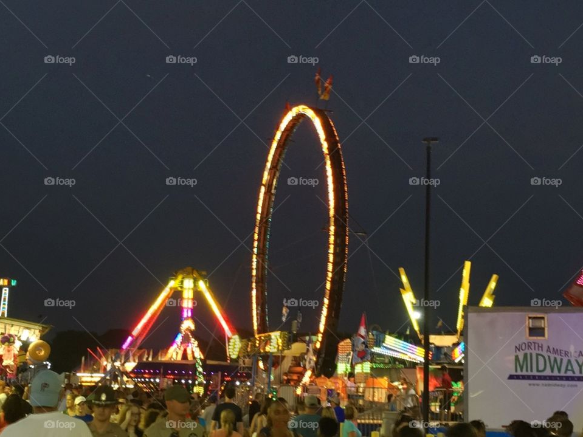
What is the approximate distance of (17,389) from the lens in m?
11.4

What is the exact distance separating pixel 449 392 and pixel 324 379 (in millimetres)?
16195

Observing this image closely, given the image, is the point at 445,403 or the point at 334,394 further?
the point at 334,394

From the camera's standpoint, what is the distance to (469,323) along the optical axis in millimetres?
12985

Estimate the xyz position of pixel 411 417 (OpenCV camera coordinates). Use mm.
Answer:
(1446, 2408, 11008)

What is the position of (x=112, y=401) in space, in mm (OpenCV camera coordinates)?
(-1528, 1565, 7796)

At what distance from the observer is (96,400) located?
25.5 feet

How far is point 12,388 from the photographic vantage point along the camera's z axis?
56.0 feet

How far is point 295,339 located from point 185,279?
23.2 meters

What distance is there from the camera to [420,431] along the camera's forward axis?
6.44 meters

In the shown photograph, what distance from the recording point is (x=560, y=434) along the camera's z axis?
1007 cm

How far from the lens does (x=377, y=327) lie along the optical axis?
4235 centimetres

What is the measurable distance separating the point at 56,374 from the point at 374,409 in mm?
15975

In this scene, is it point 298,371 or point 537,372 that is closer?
point 537,372

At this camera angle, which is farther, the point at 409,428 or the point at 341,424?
the point at 341,424

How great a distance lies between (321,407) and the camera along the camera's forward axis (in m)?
14.8

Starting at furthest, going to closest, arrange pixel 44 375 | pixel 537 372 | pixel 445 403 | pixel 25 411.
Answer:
1. pixel 445 403
2. pixel 537 372
3. pixel 25 411
4. pixel 44 375

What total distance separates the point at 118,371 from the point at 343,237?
1219 cm

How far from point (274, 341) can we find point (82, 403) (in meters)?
27.0

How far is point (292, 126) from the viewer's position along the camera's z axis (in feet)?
158

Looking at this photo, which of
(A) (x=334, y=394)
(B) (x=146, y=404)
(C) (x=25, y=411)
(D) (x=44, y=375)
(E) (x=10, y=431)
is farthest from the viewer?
(A) (x=334, y=394)

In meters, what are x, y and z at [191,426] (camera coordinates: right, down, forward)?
(-0.85, 1.78, 7.76)

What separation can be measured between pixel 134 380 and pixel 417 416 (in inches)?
1022
